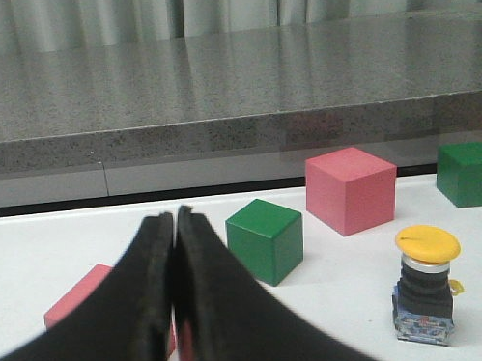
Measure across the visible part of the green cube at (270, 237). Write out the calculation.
Real span ≈ 6.9 cm
Edge pixels: (241, 208), (298, 265)
Span in the image = √((298 - 241)² + (265 - 208)²) = 81 px
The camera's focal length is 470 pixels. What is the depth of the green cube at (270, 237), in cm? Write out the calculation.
Distance from the camera = focal length · real span / span in the image = 470 · 6.9 / 81 = 40.0 cm
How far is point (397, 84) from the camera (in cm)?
56.4
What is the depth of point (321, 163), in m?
0.475
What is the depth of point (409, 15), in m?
1.019
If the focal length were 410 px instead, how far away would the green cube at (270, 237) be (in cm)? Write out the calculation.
Distance from the camera = focal length · real span / span in the image = 410 · 6.9 / 81 = 34.9 cm
